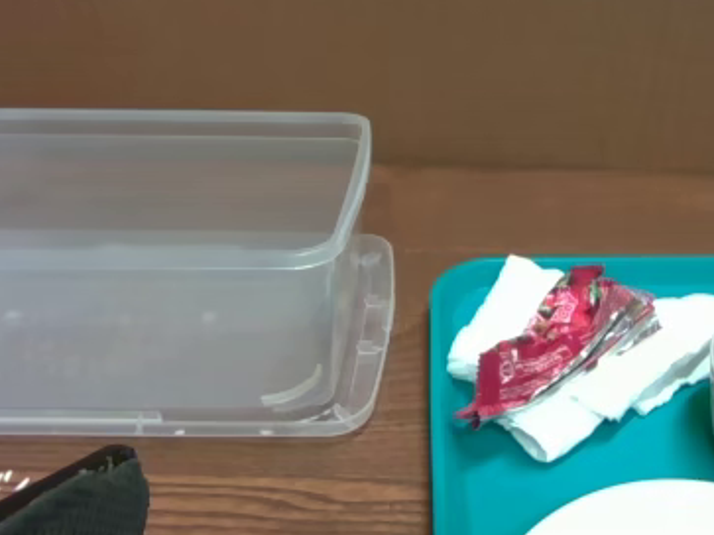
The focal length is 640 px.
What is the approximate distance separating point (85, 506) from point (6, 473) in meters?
0.279

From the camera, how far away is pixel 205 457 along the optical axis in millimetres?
324

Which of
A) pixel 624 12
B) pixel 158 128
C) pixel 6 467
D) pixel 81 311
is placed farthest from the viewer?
pixel 624 12

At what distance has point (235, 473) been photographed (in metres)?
0.314

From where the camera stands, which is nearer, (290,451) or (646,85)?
(290,451)

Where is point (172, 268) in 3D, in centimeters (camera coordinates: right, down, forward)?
(-7.5, 0.0, 27.8)

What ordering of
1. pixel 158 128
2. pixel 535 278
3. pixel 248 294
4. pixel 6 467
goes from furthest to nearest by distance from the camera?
pixel 158 128 > pixel 535 278 > pixel 6 467 > pixel 248 294

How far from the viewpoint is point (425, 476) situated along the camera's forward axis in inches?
11.84

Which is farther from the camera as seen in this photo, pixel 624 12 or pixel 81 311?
pixel 624 12

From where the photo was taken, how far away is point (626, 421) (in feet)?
1.024

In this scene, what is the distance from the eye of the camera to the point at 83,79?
64.3 cm

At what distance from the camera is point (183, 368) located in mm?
325

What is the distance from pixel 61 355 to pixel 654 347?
0.974 ft

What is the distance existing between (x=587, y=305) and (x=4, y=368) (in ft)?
0.988

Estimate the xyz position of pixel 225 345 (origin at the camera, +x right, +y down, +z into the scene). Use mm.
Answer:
(-60, 36, 313)

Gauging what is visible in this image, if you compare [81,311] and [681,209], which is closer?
[81,311]

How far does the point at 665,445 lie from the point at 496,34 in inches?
14.84

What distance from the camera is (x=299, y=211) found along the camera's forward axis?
462 mm

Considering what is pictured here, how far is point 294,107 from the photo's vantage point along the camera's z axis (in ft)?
2.004

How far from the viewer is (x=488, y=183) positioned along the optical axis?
57.4cm

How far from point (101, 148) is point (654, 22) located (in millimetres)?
443

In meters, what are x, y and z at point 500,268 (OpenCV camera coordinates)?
(0.098, 0.001, 0.425)

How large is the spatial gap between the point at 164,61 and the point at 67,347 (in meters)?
0.369
